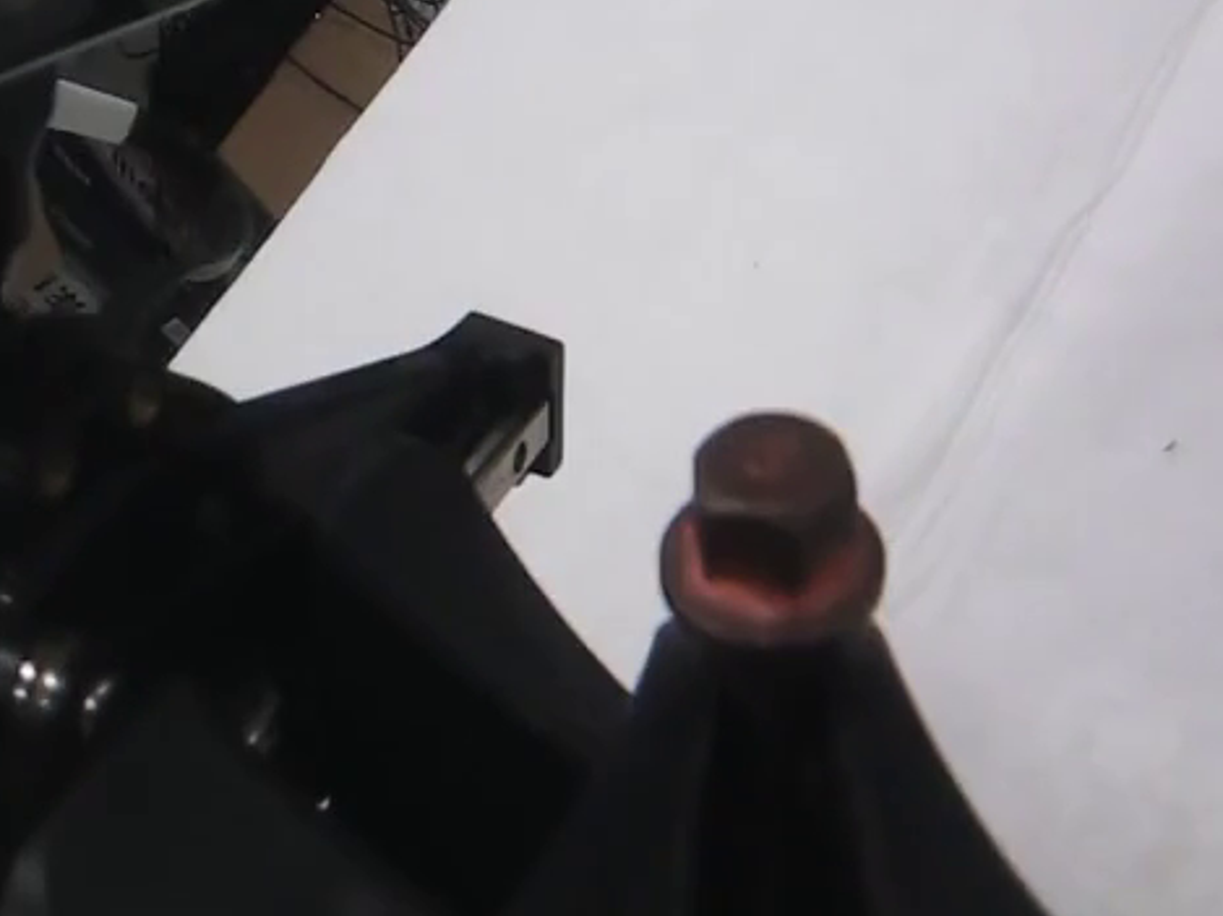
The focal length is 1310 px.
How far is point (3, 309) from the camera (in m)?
0.144
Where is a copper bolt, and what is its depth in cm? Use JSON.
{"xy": [770, 562], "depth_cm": 9.1}
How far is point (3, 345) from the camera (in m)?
0.142
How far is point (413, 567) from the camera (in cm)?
13.6
